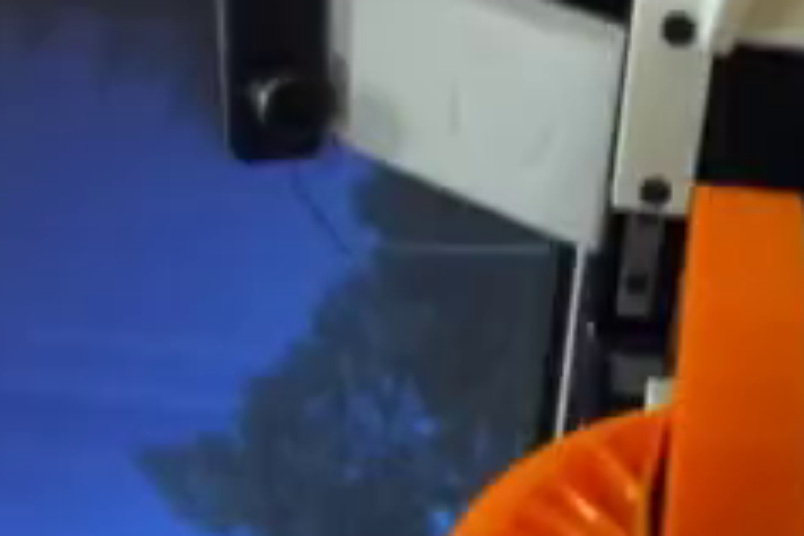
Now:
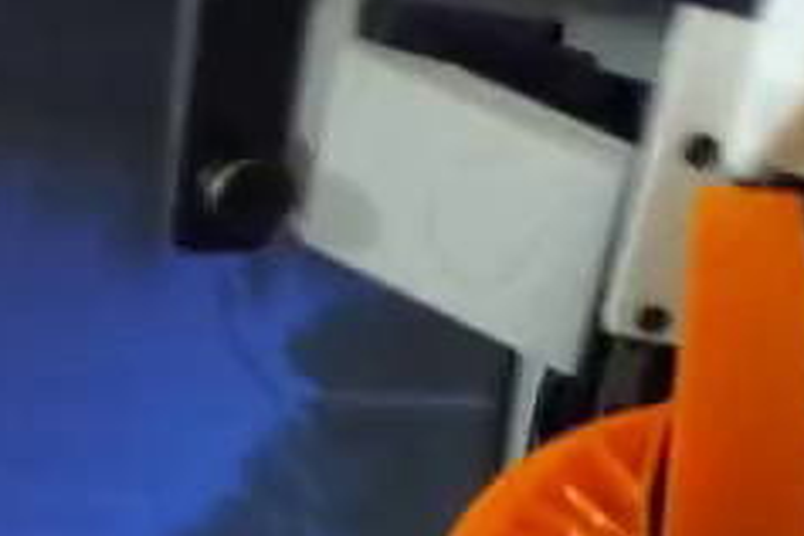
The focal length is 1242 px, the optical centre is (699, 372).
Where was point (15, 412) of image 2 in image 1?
[90, 260]
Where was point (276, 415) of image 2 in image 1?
[346, 266]
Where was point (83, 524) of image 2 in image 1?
[161, 368]
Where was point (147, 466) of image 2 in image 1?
[219, 313]
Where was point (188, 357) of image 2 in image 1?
[252, 206]
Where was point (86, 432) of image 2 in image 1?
[159, 280]
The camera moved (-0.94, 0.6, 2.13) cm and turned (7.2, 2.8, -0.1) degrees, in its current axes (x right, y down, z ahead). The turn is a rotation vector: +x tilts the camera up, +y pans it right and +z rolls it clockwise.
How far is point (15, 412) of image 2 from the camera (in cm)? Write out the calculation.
In image 1: (90, 260)
Lens distortion: small
Corrected for the turn = (90, 260) rotated by (-7.2, -2.8, 0.1) degrees = (15, 414)
Disparity in y = 414 - 412 = 2 px, too small to triangulate
Estimated depth ≈ 220.8 cm
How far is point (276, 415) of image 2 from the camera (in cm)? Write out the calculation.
In image 1: (346, 266)
Lens distortion: small
Corrected for the turn = (346, 266) rotated by (-7.2, -2.8, 0.1) degrees = (281, 421)
Disparity in y = 421 - 415 = 6 px, too small to triangulate
Estimated depth ≈ 233.5 cm
